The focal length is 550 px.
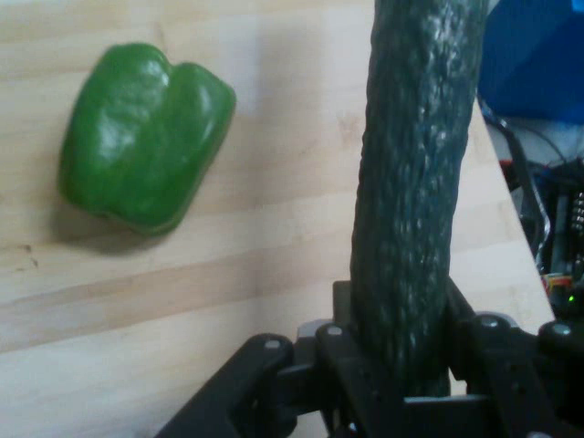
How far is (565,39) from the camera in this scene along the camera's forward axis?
854 mm

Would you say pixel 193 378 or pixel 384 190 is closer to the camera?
pixel 384 190

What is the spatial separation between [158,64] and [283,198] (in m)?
0.098

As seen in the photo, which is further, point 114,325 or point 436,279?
point 114,325

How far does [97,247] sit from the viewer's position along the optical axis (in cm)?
28.6

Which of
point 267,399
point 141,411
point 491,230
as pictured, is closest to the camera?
point 267,399

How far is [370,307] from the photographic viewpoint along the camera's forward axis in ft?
0.504

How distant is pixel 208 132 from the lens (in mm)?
258

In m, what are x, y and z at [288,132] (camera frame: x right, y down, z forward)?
(-0.002, -0.050, 0.322)

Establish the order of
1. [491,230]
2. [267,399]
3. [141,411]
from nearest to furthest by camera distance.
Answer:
[267,399]
[141,411]
[491,230]

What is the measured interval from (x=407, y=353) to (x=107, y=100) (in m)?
0.171

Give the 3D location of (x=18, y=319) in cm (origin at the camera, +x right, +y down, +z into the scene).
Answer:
(-13.3, 4.9, 27.0)

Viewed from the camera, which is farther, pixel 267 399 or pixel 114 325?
pixel 114 325

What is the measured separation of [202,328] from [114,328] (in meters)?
0.043

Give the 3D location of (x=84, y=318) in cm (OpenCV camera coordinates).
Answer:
(-10.3, 4.9, 27.5)

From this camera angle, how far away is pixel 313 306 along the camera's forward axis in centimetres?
29.5

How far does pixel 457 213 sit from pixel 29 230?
0.772ft

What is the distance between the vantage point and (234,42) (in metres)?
0.334

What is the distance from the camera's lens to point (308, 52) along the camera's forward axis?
34.0 centimetres

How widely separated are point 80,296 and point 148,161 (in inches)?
3.24

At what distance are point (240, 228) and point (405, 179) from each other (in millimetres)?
164

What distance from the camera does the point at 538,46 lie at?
87.5 cm

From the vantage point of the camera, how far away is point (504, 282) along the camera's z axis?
0.319 m
